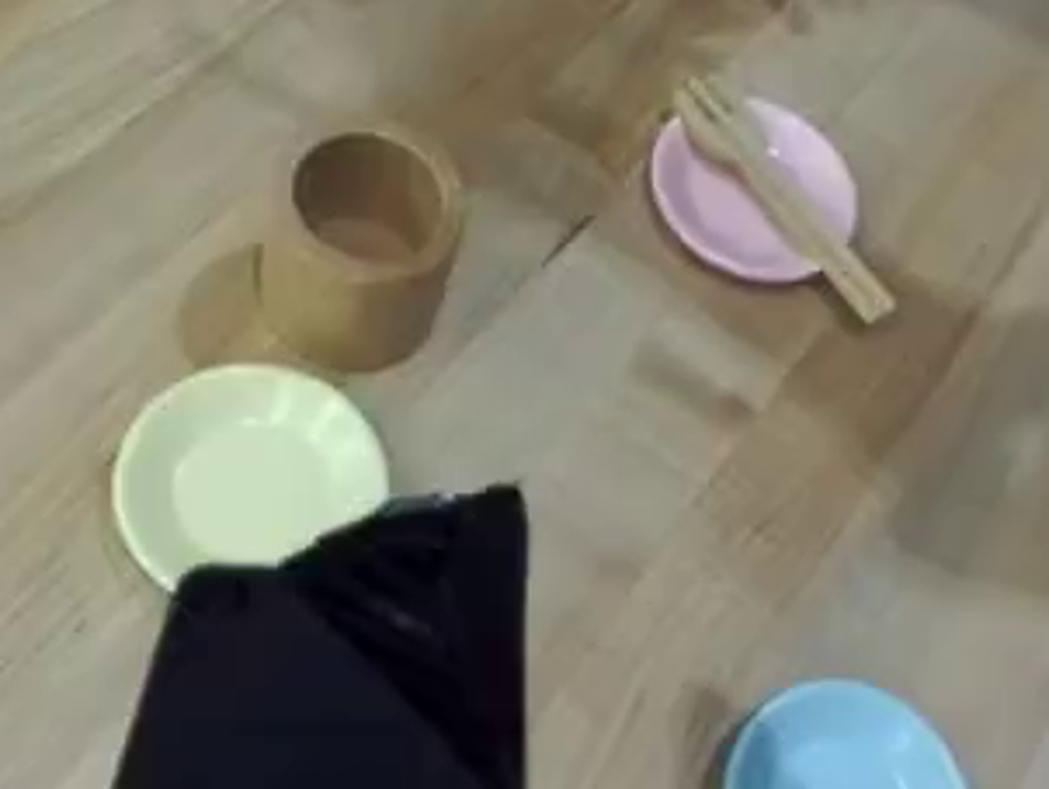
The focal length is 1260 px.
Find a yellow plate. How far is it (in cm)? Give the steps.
Pixel: (251, 464)
Opposite edges: (115, 498), (375, 433)
Size in pixels = √((375 − 115)² + (498 − 433)²) = 268 px
Real size ≈ 7.8 cm
Distance = focal length × real size / size in pixels = 1260 × 7.8 / 268 = 36.7 cm
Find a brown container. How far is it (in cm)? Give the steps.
Pixel: (369, 220)
Opposite edges: (322, 362), (398, 134)
Size in pixels = √((398 − 322)² + (362 − 134)²) = 240 px
Real size ≈ 7.4 cm
Distance = focal length × real size / size in pixels = 1260 × 7.4 / 240 = 38.9 cm
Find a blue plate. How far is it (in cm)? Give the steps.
Pixel: (845, 787)
Opposite edges: (727, 775), (960, 775)
Size in pixels = 960 − 727 = 233 px
Real size ≈ 7.4 cm
Distance = focal length × real size / size in pixels = 1260 × 7.4 / 233 = 40.0 cm
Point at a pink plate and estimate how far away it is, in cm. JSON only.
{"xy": [717, 217], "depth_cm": 46.1}
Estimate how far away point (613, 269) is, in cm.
44.8
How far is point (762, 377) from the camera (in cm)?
44.4
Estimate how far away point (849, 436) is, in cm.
44.2
